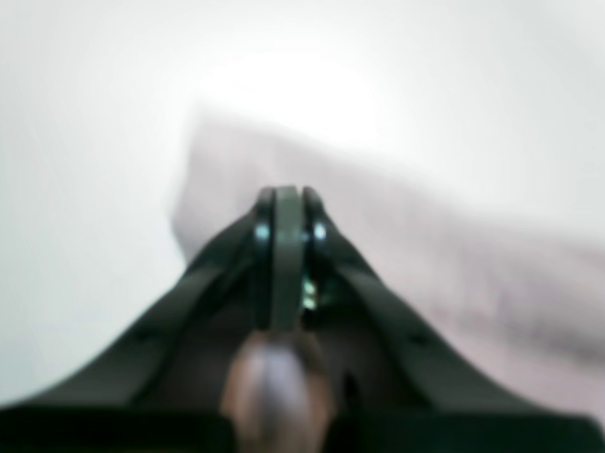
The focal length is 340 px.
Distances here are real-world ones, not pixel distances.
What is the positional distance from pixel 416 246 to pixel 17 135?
6.62 inches

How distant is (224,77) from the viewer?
0.470ft

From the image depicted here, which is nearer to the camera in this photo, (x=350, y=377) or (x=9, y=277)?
(x=350, y=377)

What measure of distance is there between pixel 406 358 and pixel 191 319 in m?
0.041

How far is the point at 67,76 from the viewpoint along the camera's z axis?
0.135 meters

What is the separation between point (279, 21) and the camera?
14.9 centimetres

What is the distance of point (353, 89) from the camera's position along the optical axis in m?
0.150

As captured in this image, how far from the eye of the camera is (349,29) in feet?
0.500

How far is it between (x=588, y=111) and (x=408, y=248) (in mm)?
106

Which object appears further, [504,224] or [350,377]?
[504,224]

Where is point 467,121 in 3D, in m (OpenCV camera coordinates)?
(0.072, -0.046, 0.154)

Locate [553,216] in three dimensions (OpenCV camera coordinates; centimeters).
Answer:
(10.7, -0.4, 15.4)

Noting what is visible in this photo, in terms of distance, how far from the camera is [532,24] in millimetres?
163

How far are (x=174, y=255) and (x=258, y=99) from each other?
0.242 ft

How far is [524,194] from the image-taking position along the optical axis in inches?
6.03

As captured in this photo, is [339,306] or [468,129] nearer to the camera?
[339,306]

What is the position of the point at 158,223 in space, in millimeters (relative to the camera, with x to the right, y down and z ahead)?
(-58, -1, 134)

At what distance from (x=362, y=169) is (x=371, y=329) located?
0.090m

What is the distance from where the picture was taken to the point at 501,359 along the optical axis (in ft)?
0.471

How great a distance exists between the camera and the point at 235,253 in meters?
0.088

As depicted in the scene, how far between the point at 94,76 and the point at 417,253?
15.2 centimetres
